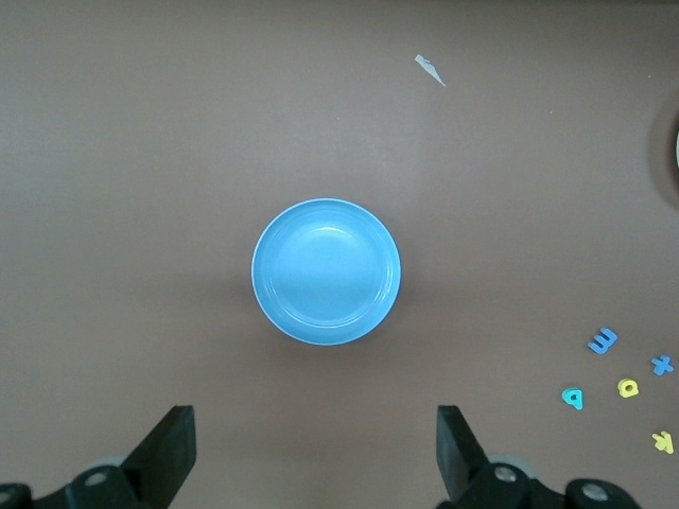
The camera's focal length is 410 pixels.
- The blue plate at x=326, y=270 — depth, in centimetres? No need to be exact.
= 56
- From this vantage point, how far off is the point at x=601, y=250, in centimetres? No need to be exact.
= 57
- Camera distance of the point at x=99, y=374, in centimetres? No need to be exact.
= 58
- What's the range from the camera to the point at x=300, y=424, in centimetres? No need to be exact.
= 60
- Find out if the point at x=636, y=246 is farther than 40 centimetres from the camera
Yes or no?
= Yes
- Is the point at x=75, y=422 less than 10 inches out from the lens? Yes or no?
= No
